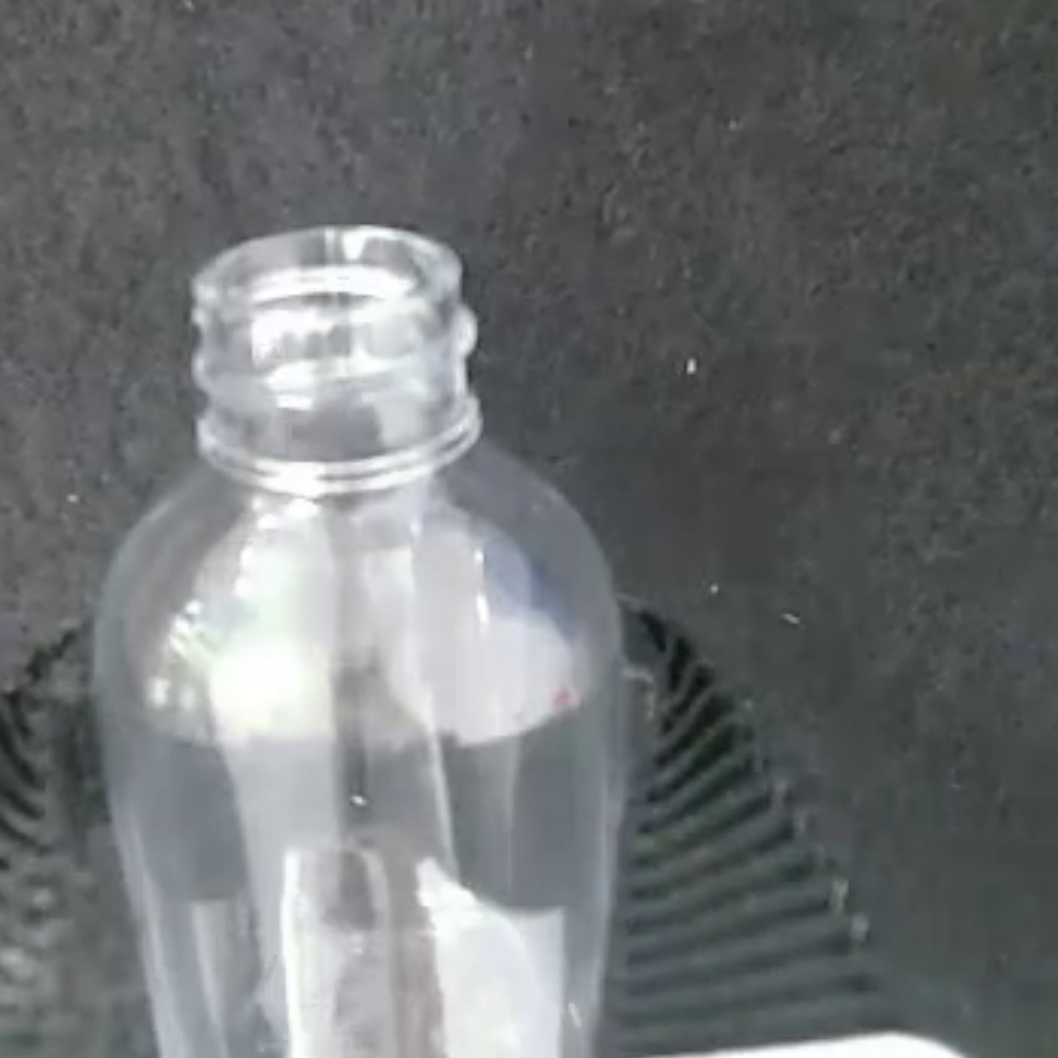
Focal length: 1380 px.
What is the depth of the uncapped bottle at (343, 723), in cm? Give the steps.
Physical size: about 4.3 cm
Endpoints: (98, 723), (630, 723)
Size in the image = 630 - 98 = 532 px
Distance from the camera = focal length * physical size / size in the image = 1380 * 4.3 / 532 = 11.2 cm
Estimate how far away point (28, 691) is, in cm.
11.3
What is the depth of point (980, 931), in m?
0.158
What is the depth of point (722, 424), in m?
0.150
